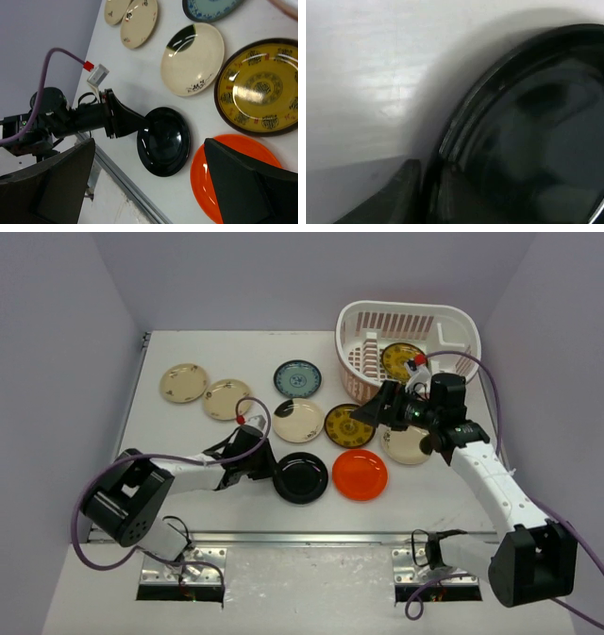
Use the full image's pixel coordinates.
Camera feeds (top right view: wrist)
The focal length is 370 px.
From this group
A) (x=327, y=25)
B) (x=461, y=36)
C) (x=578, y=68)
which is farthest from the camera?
(x=578, y=68)

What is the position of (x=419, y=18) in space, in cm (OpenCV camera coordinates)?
(-1.3, -3.4, 13.6)

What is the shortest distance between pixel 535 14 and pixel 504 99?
40 millimetres

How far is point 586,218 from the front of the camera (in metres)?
0.198

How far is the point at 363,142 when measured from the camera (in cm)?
13.7

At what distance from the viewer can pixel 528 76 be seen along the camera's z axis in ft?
0.510

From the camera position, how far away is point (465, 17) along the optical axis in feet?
0.474

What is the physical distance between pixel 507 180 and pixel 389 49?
0.079 meters

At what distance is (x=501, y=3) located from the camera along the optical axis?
0.495 ft

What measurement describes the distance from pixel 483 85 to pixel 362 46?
0.161 ft

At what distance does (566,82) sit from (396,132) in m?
0.080

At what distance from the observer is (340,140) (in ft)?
0.433

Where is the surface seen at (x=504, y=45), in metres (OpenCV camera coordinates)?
(0.021, -0.028, 0.156)

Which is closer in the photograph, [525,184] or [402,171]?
[402,171]

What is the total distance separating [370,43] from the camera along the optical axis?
12.9 centimetres

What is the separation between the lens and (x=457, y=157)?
14.7cm

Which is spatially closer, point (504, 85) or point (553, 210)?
point (504, 85)
